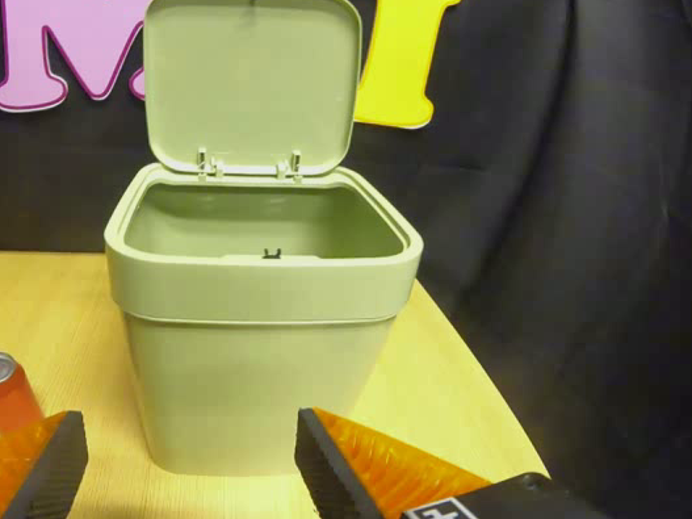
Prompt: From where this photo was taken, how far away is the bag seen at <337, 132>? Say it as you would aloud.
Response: Not in the image.

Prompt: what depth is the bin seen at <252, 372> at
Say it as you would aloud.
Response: Eleven inches.

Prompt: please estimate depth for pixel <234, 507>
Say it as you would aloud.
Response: Thirteen inches.

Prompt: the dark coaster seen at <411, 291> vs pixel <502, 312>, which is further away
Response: Not in frame.

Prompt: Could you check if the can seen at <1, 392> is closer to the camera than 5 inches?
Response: No.

